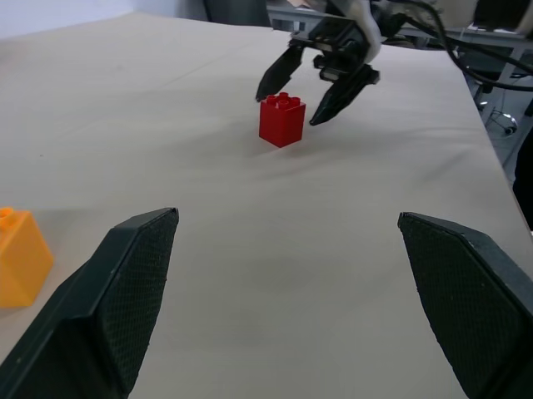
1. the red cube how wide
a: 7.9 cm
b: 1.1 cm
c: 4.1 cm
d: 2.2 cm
c
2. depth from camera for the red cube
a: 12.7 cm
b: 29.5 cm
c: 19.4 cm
b
